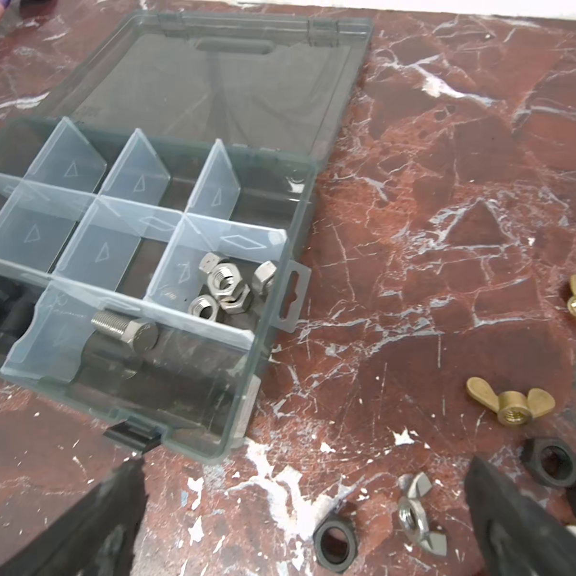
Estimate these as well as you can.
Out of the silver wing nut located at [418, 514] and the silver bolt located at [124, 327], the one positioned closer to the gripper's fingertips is the silver wing nut.
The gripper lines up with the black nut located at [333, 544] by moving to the right.
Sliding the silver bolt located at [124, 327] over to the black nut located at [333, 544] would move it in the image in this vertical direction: down.
